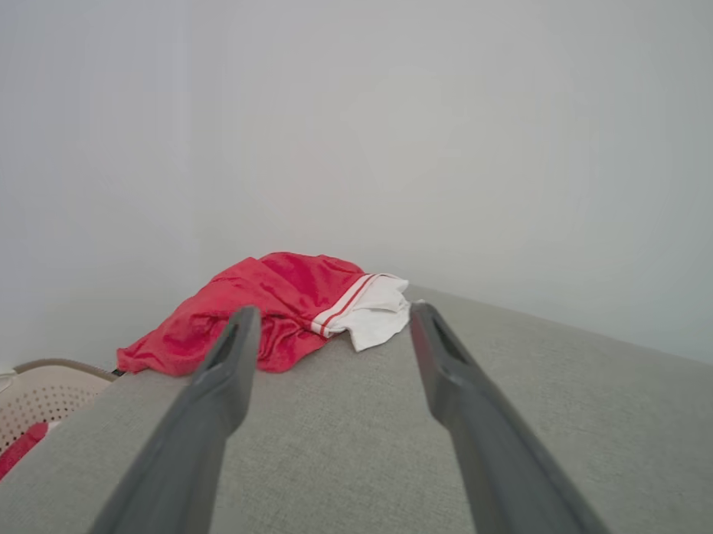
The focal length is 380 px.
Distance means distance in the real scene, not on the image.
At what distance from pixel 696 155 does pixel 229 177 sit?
2.516 ft

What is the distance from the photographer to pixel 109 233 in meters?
0.685

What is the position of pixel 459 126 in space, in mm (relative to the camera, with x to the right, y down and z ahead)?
(162, -221, 590)

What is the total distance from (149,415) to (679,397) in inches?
19.18

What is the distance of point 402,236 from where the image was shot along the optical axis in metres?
0.682

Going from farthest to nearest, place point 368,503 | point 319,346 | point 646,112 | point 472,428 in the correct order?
point 646,112, point 319,346, point 368,503, point 472,428

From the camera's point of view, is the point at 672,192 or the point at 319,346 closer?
the point at 319,346

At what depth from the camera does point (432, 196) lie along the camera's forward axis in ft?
2.105

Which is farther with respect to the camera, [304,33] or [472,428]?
[304,33]

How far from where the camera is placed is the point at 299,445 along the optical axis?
286 millimetres

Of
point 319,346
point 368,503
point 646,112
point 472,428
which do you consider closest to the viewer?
point 472,428

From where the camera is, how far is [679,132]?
20.45 inches

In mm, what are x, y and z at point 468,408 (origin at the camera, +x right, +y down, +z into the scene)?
(21, 26, 72)

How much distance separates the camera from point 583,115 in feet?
1.781

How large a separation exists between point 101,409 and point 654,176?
0.730 meters

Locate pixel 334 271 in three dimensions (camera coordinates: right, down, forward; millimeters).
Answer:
(-26, 5, 432)

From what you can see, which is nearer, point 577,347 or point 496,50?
point 577,347

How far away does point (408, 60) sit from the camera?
1.877 feet

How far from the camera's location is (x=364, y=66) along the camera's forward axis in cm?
59.3

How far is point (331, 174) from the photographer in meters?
0.678

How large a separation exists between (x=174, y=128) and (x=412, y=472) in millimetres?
761

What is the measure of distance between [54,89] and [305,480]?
0.658 metres

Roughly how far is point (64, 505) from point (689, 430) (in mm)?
488
